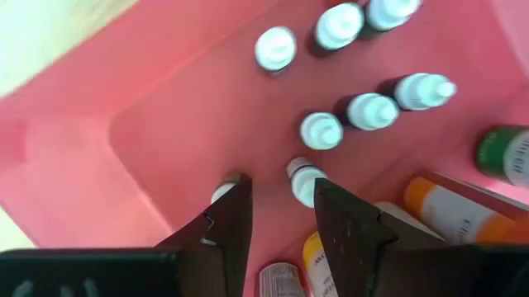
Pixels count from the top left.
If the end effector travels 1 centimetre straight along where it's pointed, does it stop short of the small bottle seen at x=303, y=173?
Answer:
yes
